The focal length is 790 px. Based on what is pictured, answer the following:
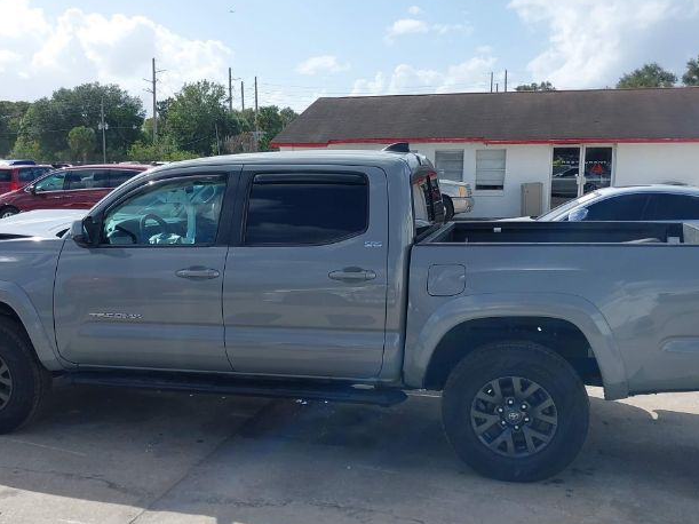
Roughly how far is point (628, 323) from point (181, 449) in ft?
9.74

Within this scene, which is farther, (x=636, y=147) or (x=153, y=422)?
(x=636, y=147)

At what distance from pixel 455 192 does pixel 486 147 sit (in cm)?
502

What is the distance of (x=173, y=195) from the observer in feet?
17.1

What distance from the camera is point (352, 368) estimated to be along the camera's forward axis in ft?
15.8

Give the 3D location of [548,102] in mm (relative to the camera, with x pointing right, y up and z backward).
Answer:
(6355, 5089, -25620)

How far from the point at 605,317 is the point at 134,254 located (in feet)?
9.59

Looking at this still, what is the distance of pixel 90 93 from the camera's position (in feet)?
258

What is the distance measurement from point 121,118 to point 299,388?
78.3 meters

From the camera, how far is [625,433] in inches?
219

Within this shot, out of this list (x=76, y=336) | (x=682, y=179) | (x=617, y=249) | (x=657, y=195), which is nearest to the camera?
(x=617, y=249)

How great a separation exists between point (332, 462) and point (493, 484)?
1031 millimetres

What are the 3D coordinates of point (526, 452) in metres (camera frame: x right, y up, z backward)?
(1.04, -1.12, -4.63)

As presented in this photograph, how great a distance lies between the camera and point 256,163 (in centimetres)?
510

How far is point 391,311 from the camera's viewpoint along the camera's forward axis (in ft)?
15.4

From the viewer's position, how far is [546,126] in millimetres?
23692

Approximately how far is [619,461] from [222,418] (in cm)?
281

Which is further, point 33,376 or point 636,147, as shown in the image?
point 636,147

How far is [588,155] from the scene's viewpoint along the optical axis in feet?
77.3

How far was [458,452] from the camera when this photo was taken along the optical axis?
186 inches

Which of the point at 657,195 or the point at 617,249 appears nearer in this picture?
the point at 617,249

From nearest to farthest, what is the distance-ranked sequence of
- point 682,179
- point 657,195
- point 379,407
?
point 379,407 < point 657,195 < point 682,179

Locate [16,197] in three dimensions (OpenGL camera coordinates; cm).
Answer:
(-835, 162, -1977)
